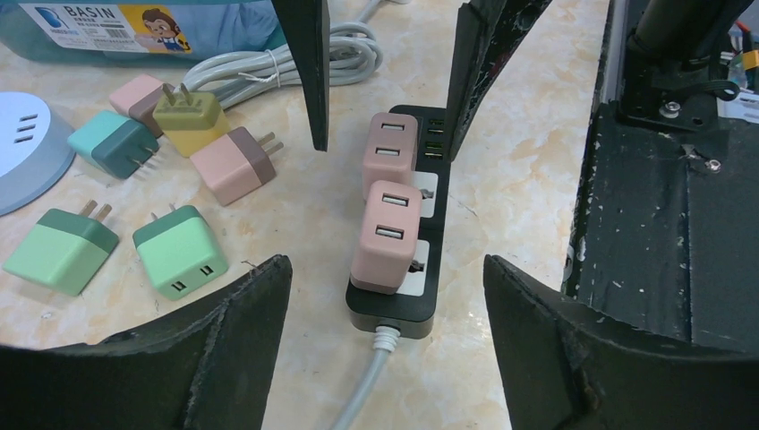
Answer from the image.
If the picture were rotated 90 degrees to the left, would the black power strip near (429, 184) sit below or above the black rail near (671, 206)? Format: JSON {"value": "below"}
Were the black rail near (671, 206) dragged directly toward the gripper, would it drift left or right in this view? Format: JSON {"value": "left"}
